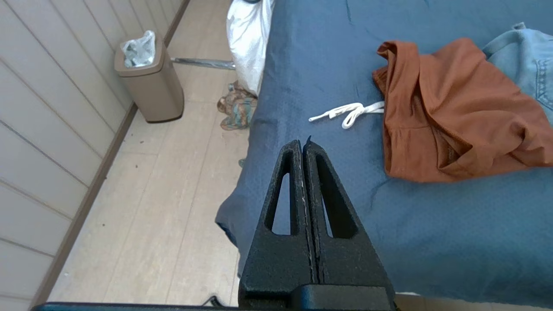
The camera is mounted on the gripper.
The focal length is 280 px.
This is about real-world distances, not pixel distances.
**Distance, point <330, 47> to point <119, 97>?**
Around 990 mm

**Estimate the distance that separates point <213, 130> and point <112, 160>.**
Around 440 mm

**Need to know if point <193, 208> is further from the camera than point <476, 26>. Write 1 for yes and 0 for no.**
1

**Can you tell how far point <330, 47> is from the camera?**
Around 630 mm

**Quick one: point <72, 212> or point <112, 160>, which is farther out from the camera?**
Point <112, 160>

